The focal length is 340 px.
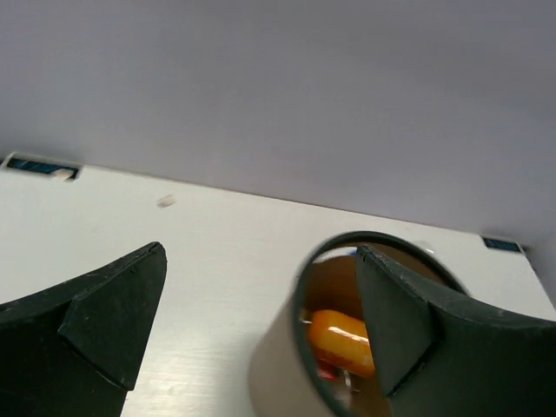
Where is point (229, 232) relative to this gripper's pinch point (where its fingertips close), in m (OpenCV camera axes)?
(-0.068, 0.020, 0.454)

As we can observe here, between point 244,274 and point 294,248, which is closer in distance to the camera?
point 244,274

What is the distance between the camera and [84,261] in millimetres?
500

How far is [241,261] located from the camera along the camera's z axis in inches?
22.65

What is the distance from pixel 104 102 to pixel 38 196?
0.19m

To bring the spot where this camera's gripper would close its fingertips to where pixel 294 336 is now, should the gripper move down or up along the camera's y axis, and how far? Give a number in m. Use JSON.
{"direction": "down", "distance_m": 0.084}

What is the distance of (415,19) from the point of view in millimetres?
425

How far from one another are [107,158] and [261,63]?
1.047ft

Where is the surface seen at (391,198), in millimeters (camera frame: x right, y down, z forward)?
(245, -27, 695)

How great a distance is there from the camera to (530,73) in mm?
485

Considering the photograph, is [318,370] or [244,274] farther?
[244,274]

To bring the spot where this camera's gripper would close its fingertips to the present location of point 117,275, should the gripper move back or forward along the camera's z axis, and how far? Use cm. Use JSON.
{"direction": "back", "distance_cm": 4.5}

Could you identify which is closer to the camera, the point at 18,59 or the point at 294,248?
the point at 18,59

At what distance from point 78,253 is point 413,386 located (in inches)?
20.85

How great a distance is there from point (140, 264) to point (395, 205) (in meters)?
0.66

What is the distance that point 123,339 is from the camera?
109 mm

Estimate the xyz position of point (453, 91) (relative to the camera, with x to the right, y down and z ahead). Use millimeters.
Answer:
(273, -180, 505)

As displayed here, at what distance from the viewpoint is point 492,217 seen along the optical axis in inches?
29.61

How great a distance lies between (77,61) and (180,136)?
6.78 inches

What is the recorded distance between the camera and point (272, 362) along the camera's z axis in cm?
36.1

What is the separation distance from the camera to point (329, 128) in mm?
553

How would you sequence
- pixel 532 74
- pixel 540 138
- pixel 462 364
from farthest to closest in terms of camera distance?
pixel 540 138
pixel 532 74
pixel 462 364

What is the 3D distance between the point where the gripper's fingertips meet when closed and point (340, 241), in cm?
20.5

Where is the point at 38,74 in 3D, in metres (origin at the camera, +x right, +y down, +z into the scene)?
(-0.324, -0.191, 0.469)

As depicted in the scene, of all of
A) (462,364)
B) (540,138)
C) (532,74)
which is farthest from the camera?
(540,138)

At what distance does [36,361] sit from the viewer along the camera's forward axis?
0.229 ft

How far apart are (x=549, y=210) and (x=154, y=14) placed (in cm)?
85.2
